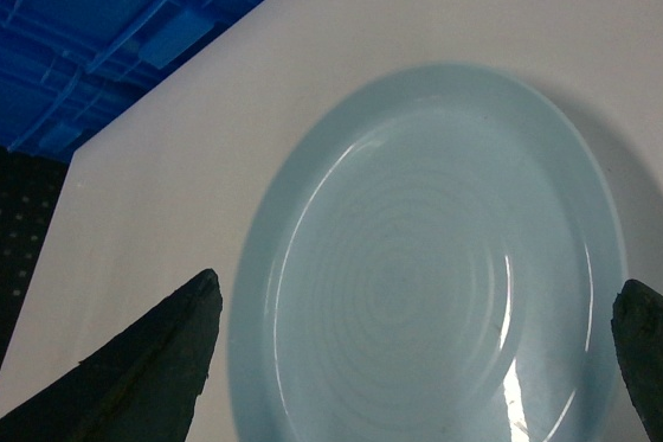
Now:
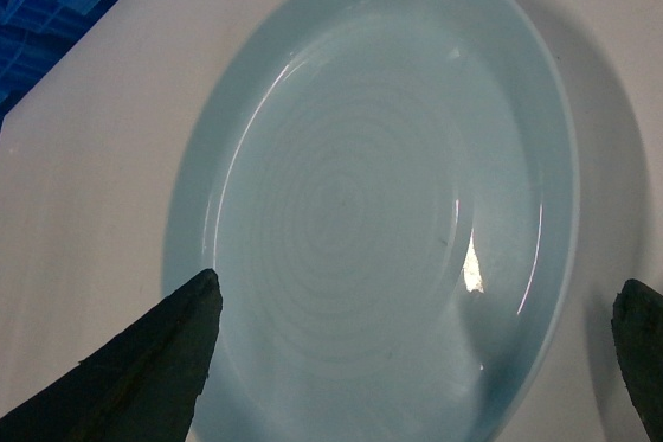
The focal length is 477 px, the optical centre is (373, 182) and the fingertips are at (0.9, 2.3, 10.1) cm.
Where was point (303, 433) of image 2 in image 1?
out of view
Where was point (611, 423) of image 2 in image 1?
out of view
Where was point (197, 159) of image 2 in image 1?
[265, 223]
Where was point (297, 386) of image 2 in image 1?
out of view
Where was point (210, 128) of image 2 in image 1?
[279, 195]
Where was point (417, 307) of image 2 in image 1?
[471, 386]
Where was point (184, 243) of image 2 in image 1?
[248, 302]
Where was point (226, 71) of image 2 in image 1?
[299, 146]
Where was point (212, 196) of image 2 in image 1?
[276, 259]
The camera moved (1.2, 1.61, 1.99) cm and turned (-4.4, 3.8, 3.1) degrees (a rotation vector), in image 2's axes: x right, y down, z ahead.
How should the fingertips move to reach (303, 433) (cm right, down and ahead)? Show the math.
Match in image 1: out of view, so can't triangulate
Depth by eye ≈ 16.4 cm
Right of the camera = (x - centre x) · depth / focal length = (303 - 373) · 16.4 / 477 = -2.4 cm
Down from the camera = (y - centre y) · depth / focal length = (433 - 182) · 16.4 / 477 = 8.6 cm
From the fingertips = (right, down, depth) - fingertips = (-2.4, 8.6, 16.4) - (0.9, 2.3, 10.1) = (-3.3, 6.3, 6.3) cm
Between the fingers? no
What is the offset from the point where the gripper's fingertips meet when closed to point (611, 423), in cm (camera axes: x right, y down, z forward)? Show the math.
Match in image 1: out of view, so can't triangulate
Depth by eye ≈ 10.8 cm
Right of the camera = (x - centre x) · depth / focal length = (611 - 373) · 10.8 / 477 = 5.4 cm
Down from the camera = (y - centre y) · depth / focal length = (423 - 182) · 10.8 / 477 = 5.5 cm
From the fingertips = (right, down, depth) - fingertips = (5.4, 5.5, 10.8) - (0.9, 2.3, 10.1) = (4.5, 3.2, 0.7) cm
Between the fingers? no
